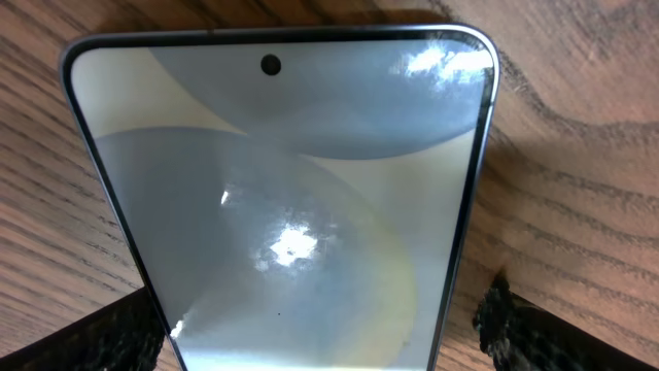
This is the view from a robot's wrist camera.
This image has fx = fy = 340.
If the end effector should aim straight at the phone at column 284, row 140, what in-plane move is needed?
(A) 0.8 cm to the left, 5.1 cm up
(B) 0.8 cm to the left, 5.1 cm down
Answer: A
How far from the camera would you say the phone is?
(A) 3.9 cm
(B) 2.2 cm
(C) 6.6 cm
(D) 11.4 cm
Answer: C
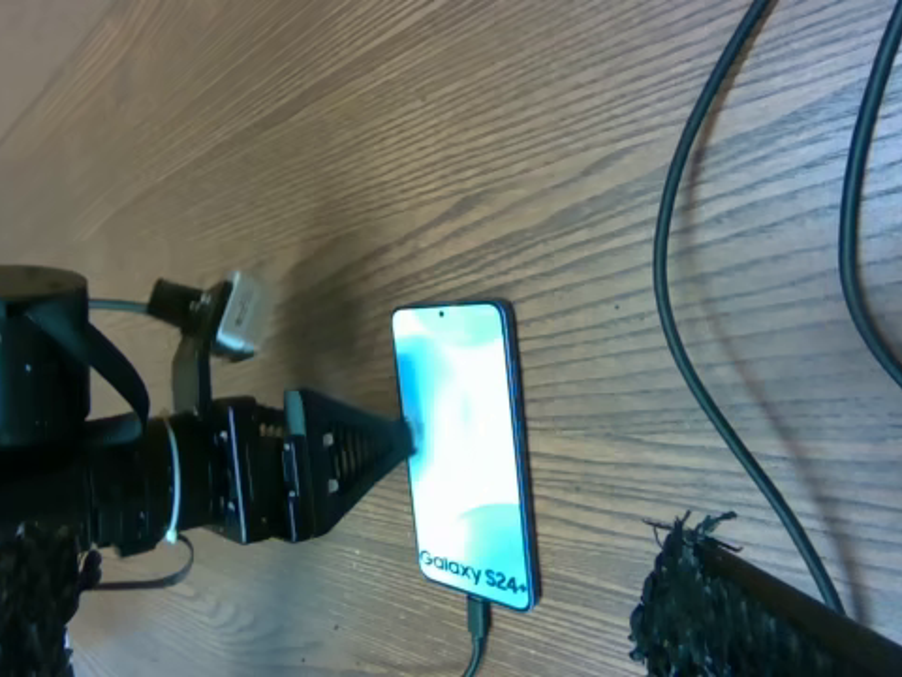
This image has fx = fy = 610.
How far from the camera would you say the phone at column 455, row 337 is?
(A) 31.2 cm
(B) 53.3 cm
Answer: A
